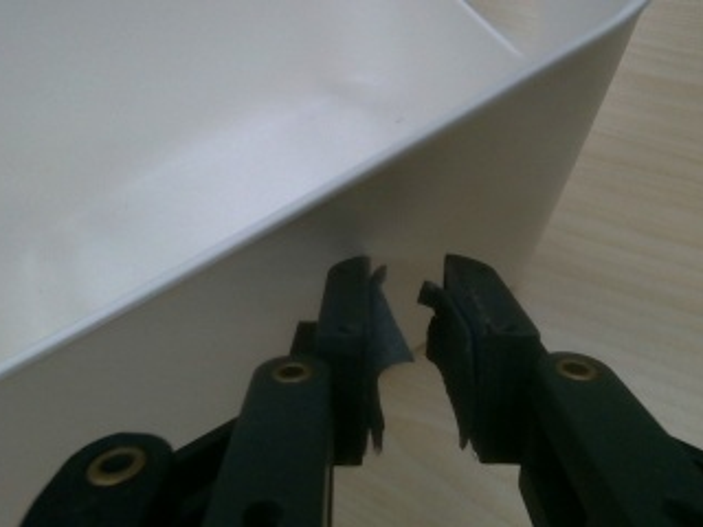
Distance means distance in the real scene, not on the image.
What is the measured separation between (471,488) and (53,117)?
27.8 centimetres

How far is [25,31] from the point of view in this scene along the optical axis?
24.0 cm

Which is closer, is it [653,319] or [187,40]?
[653,319]

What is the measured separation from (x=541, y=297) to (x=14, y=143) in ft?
0.921

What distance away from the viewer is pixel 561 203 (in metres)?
0.233

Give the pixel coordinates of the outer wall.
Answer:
(229,319)

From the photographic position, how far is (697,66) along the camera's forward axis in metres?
0.253

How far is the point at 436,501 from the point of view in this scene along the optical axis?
0.616ft

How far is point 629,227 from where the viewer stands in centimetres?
22.2

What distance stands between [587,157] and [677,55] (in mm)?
87

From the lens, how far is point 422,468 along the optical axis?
19.4 cm

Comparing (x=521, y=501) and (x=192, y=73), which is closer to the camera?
(x=521, y=501)

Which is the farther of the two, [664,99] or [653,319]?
[664,99]

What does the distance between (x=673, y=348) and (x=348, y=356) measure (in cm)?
18.4

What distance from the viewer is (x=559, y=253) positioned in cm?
22.3

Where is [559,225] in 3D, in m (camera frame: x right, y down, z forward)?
(0.101, -0.019, 0.228)

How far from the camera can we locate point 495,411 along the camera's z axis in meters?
0.079

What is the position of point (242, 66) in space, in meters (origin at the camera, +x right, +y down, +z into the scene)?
(-0.063, -0.114, 0.277)
